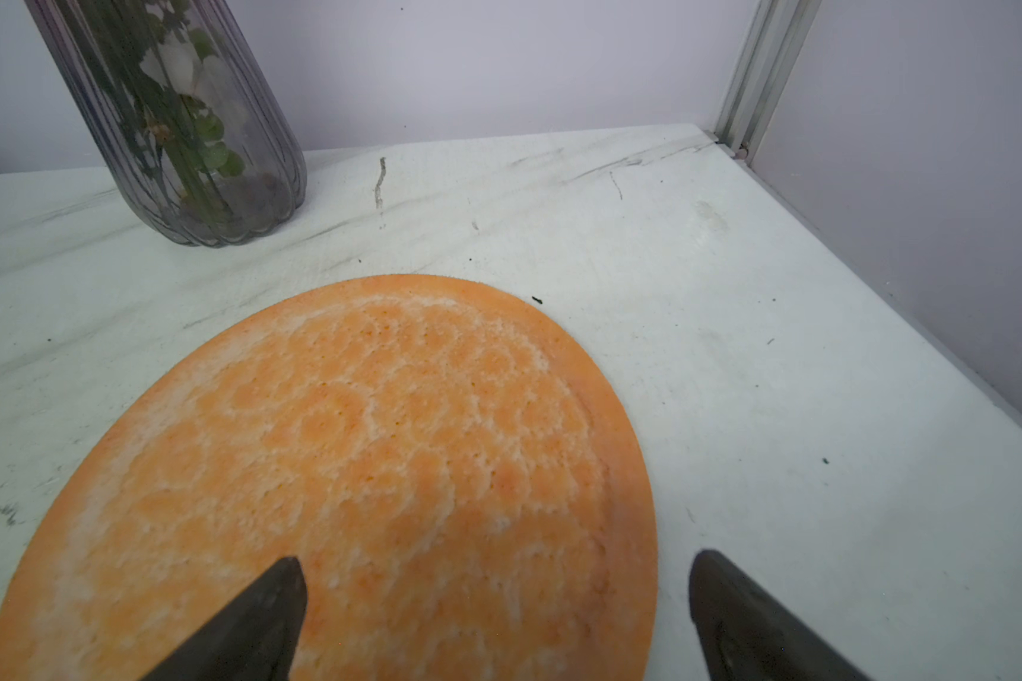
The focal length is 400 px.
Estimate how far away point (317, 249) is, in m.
0.252
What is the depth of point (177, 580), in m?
0.129
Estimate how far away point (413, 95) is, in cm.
35.4
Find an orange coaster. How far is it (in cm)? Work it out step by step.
Location: (362, 461)
Edge pixels: (60, 493), (650, 493)
Size in pixels = 650 - 60 = 590 px
True size ≈ 21.8 cm
Distance from the camera = focal length * true size / size in pixels = 400 * 21.8 / 590 = 14.8 cm
